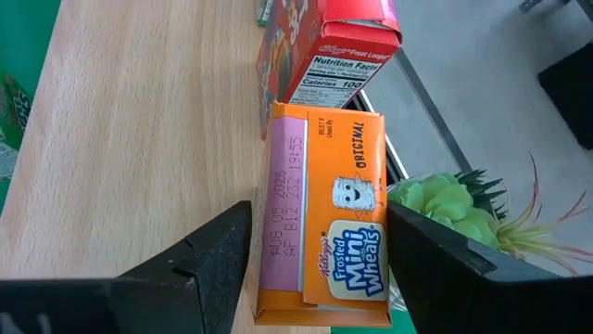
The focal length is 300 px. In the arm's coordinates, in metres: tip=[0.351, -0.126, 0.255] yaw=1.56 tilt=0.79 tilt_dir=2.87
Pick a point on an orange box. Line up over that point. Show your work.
Orange box: pixel (323, 223)
Going straight down, the gripper lands at: (323, 216)
Gap right in the image ≈ -0.004 m
Gap up in the image ≈ -0.005 m
Image right, in the arm's axes = (cos(yaw), sin(yaw)) = (cos(1.56), sin(1.56)) = (0.011, 1.000)
Image up, in the arm's axes = (-sin(yaw), cos(yaw)) = (-1.000, 0.011)
Move = gap right × image right + gap up × image up = -0.004 × (0.011, 1.000) + (-0.005) × (-1.000, 0.011) = (0.005, -0.004) m
Target = tip + move = (0.351, -0.126) + (0.005, -0.004) = (0.356, -0.130) m
Length of the move = √(0.005² + (-0.004)²) = 0.006 m
Lined up already (within 0.02 m)? 0.006 < 0.02, so yes
